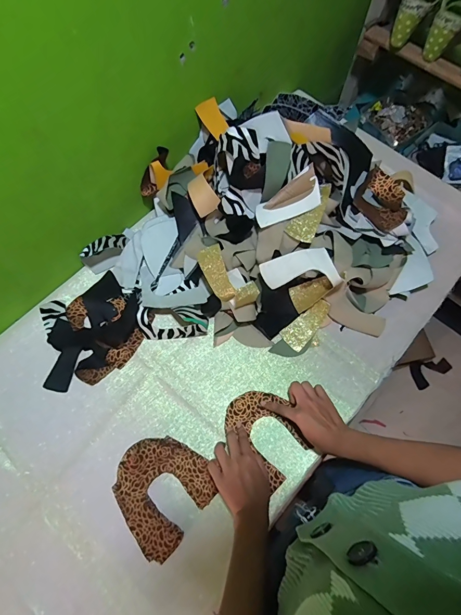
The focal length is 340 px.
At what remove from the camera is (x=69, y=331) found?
2.177ft

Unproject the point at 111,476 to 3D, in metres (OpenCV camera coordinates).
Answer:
(-0.203, 0.289, 0.575)

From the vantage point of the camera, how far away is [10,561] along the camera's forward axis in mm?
530

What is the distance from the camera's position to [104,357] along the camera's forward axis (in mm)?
646

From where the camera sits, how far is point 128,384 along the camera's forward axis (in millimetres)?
637

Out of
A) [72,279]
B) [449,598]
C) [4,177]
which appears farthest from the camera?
[72,279]

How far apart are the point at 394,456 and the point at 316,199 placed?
42.8 centimetres

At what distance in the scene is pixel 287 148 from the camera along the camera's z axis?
23.01 inches

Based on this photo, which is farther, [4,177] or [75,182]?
[75,182]

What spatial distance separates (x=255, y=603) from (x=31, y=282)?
0.61m

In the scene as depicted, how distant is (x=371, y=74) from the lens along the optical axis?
3.621 ft

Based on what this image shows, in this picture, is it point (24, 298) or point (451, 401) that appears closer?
point (24, 298)

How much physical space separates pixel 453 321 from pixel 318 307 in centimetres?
107.1

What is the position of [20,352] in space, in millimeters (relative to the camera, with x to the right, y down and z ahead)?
(-405, 87, 650)

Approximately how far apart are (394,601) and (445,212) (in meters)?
0.79

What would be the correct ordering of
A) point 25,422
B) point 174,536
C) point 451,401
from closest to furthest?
point 174,536
point 25,422
point 451,401

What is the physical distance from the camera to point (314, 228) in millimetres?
599

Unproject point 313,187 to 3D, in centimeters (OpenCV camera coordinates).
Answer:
(14.9, -21.6, 60.4)

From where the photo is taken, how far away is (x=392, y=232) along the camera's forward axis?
0.66 m

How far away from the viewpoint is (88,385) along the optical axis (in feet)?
2.07

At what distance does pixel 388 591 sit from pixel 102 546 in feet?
1.66

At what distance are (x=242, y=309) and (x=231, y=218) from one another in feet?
0.59
